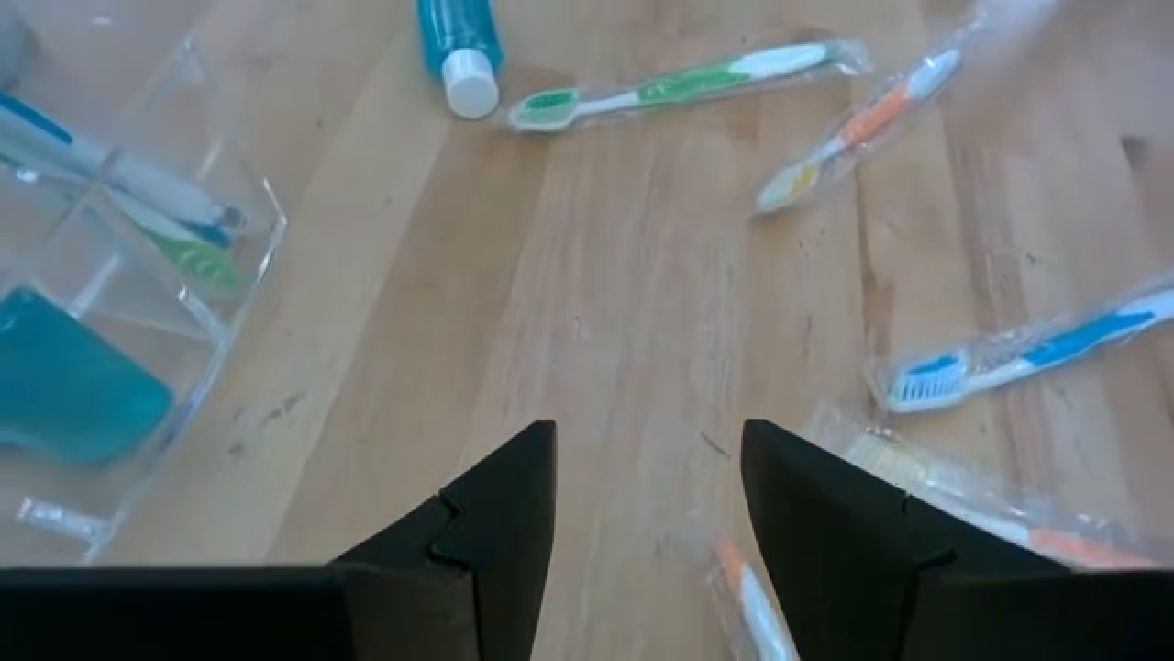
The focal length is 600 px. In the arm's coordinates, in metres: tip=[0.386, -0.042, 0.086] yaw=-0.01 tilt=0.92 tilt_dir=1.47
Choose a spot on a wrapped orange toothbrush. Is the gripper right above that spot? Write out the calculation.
Wrapped orange toothbrush: at (753, 606)
Going straight down, the gripper lands at: (593, 548)
Offset right in the picture ≈ 0.046 m
Offset up in the picture ≈ -0.017 m
Picture right, in the arm's axes = (cos(yaw), sin(yaw)) = (cos(-0.01), sin(-0.01)) = (1.000, -0.010)
Picture up, in the arm's axes = (-sin(yaw), cos(yaw)) = (0.010, 1.000)
Move = offset right × picture right + offset up × picture up = 0.046 × (1.000, -0.010) + (-0.017) × (0.010, 1.000) = (0.046, -0.017) m
Target = tip + move = (0.386, -0.042) + (0.046, -0.017) = (0.432, -0.059) m
Length of the move = √(0.046² + (-0.017)²) = 0.049 m
Lined up (within 0.02 m)? 0.049 ≥ 0.02, so no
